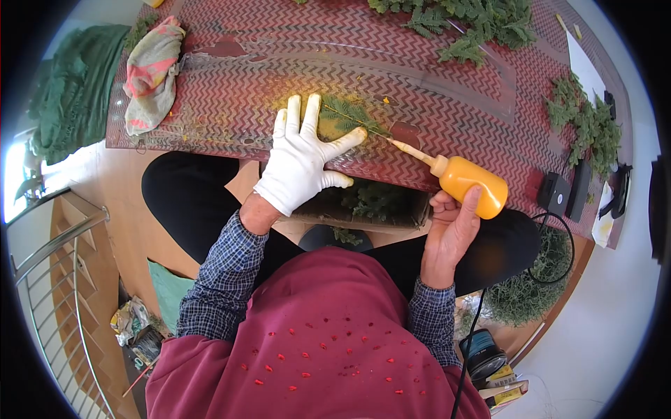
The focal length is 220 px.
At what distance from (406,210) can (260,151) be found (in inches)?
16.90

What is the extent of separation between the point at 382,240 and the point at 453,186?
531mm

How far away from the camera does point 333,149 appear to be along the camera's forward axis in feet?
0.930

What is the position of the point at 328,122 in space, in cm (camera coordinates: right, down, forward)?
(-1.3, -12.8, 29.9)

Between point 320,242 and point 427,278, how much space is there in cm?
52.8

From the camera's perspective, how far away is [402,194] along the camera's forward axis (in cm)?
54.4

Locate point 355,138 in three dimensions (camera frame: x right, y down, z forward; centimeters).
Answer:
(2.4, -9.8, 28.5)

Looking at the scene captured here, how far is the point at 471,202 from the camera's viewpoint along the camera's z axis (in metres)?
0.239

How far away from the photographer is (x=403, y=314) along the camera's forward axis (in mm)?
364

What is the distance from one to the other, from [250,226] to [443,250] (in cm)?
25.7

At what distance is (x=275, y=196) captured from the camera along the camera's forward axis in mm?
256

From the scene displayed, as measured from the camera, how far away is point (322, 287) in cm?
31.3

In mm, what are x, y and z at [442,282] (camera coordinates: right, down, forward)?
(154, 108, 279)

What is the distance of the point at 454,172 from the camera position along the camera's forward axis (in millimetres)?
249

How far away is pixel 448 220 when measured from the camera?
29.0cm

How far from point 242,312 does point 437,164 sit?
1.201ft

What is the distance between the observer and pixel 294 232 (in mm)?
802

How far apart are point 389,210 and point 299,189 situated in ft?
1.119
